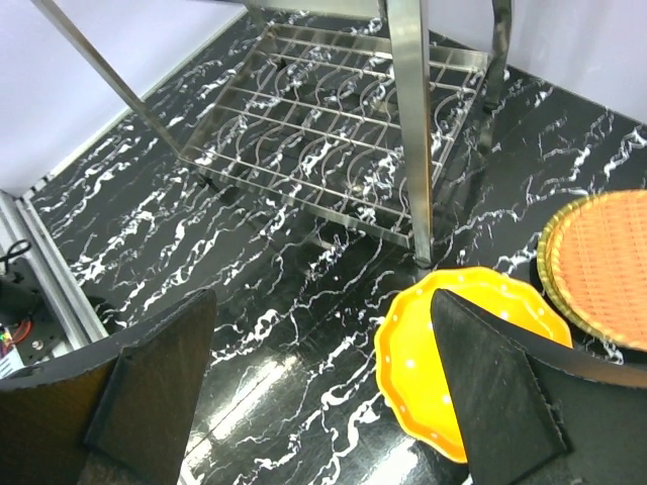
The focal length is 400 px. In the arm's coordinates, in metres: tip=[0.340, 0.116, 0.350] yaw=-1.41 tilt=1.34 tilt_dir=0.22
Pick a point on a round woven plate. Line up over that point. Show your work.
Round woven plate: pixel (607, 269)
Spot straight below the gripper: (392, 391)
Gap right in the image ≈ 0.237 m
Gap up in the image ≈ 0.114 m
Image right, in the arm's axes = (cos(yaw), sin(yaw)) = (cos(-1.41), sin(-1.41)) = (0.160, -0.987)
Image up, in the arm's axes = (-sin(yaw), cos(yaw)) = (0.987, 0.160)
Move = gap right × image right + gap up × image up = 0.237 × (0.160, -0.987) + 0.114 × (0.987, 0.160) = (0.150, -0.216) m
Goal = tip + move = (0.340, 0.116) + (0.150, -0.216) = (0.490, -0.100) m
Distance to move = √(0.150² + (-0.216)²) = 0.263 m
Lined up already (within 0.02 m)? 0.263 ≥ 0.02, so no
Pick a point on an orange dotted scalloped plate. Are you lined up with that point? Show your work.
Orange dotted scalloped plate: pixel (412, 354)
Spot straight below the gripper: (392, 391)
Gap right in the image ≈ 0.025 m
Gap up in the image ≈ 0.038 m
Image right, in the arm's axes = (cos(yaw), sin(yaw)) = (cos(-1.41), sin(-1.41)) = (0.160, -0.987)
Image up, in the arm's axes = (-sin(yaw), cos(yaw)) = (0.987, 0.160)
Move = gap right × image right + gap up × image up = 0.025 × (0.160, -0.987) + 0.038 × (0.987, 0.160) = (0.042, -0.019) m
Goal = tip + move = (0.340, 0.116) + (0.042, -0.019) = (0.382, 0.097) m
Distance to move = √(0.042² + (-0.019)²) = 0.046 m
Lined up (within 0.02 m)? 0.046 ≥ 0.02, so no
